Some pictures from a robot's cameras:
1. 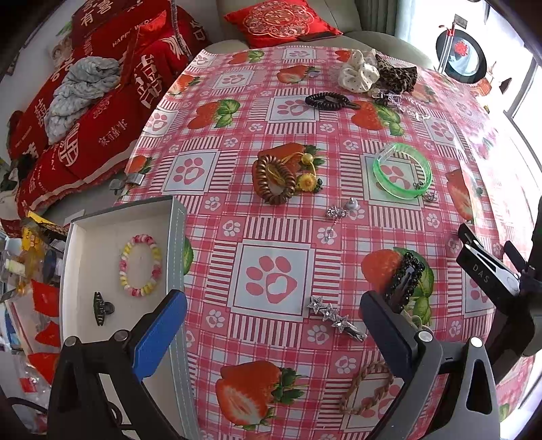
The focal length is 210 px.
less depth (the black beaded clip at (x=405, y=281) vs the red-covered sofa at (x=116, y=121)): The black beaded clip.
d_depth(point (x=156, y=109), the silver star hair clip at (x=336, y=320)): 6 inches.
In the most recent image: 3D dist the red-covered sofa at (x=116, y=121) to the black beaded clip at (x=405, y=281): 47 inches.
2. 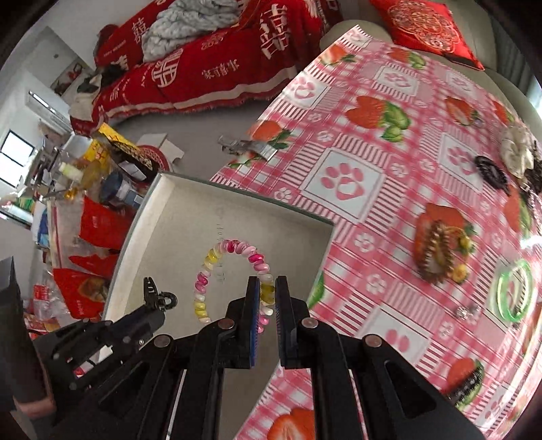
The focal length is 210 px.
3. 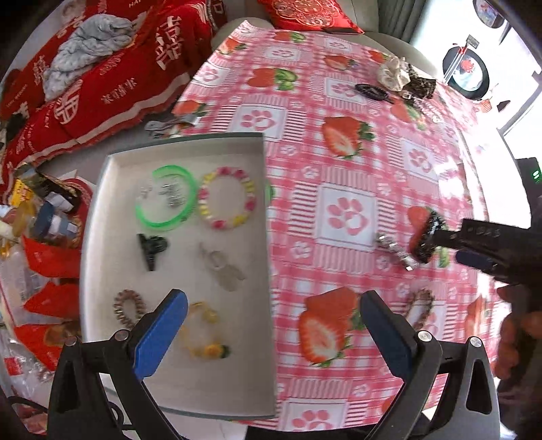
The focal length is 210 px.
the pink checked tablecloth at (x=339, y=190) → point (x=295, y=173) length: 2 inches.
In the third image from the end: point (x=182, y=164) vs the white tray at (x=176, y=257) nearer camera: The white tray at (x=176, y=257).
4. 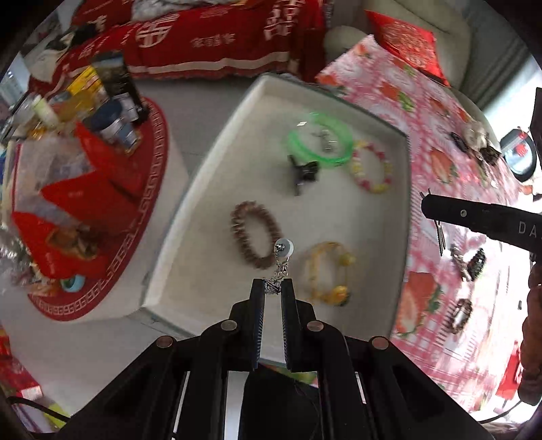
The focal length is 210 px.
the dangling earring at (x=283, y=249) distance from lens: 6 inches.
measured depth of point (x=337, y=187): 8 inches.
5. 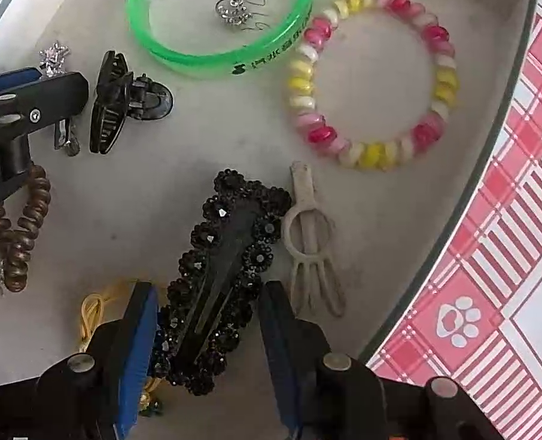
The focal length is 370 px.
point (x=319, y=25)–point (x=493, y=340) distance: 5 inches.
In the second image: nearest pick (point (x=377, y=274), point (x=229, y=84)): Point (x=377, y=274).
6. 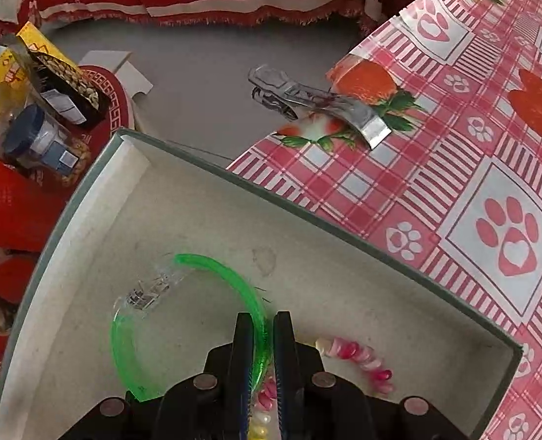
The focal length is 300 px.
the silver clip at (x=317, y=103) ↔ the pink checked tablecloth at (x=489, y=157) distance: 4 inches.
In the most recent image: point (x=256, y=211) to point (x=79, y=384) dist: 6 inches.
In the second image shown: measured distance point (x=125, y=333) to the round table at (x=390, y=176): 11 inches.
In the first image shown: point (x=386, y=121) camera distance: 10 inches.
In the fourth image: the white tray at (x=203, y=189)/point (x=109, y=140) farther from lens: Point (x=109, y=140).
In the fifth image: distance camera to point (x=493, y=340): 5 inches.
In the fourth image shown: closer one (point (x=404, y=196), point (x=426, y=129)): Point (x=404, y=196).
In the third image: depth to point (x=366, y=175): 9 inches.
